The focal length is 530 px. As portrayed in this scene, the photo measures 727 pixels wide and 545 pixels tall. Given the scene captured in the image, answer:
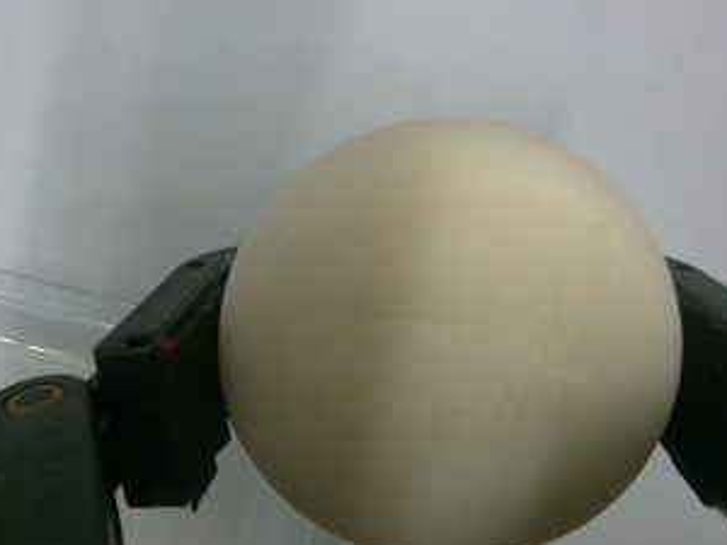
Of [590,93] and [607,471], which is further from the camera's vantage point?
[590,93]

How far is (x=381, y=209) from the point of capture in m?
0.069

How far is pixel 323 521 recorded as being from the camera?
80mm

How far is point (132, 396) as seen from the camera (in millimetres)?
70

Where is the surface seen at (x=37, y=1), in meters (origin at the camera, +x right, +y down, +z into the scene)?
(-0.087, -0.073, 0.142)

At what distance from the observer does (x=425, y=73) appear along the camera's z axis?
0.453 ft

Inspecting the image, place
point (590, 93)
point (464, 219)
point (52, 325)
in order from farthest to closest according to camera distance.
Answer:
point (52, 325), point (590, 93), point (464, 219)

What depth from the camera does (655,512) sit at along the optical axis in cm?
15.3

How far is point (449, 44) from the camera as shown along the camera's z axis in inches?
5.37

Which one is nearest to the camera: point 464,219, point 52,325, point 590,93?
point 464,219

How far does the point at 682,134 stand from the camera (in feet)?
0.445

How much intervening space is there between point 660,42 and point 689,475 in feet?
0.362

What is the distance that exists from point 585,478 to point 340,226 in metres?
0.049

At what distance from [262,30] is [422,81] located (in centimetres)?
4.5

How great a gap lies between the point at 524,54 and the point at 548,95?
12 mm

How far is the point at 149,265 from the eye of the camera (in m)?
0.152

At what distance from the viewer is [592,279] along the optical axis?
2.71 inches

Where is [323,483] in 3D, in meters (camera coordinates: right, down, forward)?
(-0.006, 0.031, 0.078)

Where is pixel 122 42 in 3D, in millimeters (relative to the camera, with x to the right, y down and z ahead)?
(-65, -62, 143)

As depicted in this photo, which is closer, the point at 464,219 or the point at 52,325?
the point at 464,219

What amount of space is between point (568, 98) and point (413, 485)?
0.357ft

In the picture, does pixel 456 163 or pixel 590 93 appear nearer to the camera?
pixel 456 163

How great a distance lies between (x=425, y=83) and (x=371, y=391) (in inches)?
3.73
